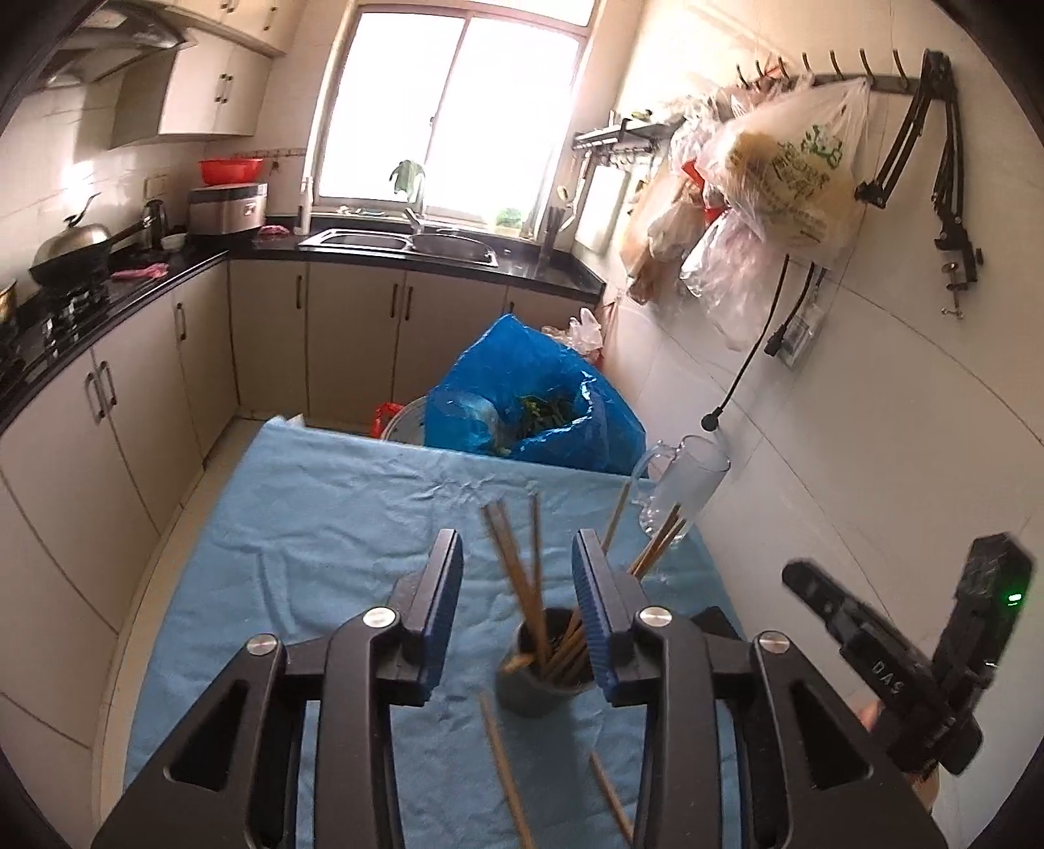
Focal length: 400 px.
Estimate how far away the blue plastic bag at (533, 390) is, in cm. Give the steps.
Physical span ≈ 38.8 cm
Edges: (445, 377), (627, 405)
Span in pixels = √((627 - 445)² + (405 - 377)²) = 184 px
Distance = focal length · physical span / span in pixels = 400 · 38.8 / 184 = 84.3 cm
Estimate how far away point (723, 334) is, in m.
0.636
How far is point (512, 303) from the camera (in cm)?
139.1
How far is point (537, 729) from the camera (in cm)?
30.8
